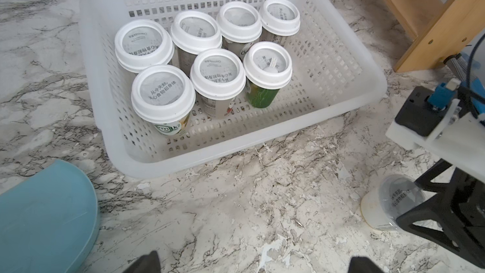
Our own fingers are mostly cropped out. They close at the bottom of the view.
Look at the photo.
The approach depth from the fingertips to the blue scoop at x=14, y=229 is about 11.2 centimeters.
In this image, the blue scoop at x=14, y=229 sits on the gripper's left.
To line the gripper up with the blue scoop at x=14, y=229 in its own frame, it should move 26.2 centimeters to the left and 10.2 centimeters down.
